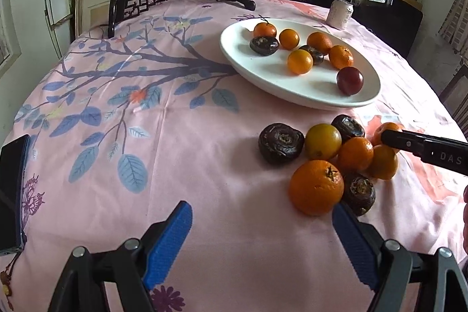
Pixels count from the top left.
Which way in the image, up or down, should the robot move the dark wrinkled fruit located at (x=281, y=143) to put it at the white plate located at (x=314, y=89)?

up

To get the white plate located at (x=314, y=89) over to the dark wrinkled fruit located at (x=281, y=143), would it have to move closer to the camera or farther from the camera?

closer

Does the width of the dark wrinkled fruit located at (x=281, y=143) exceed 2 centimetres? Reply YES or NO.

YES

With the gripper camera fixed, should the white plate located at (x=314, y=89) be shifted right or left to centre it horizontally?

left

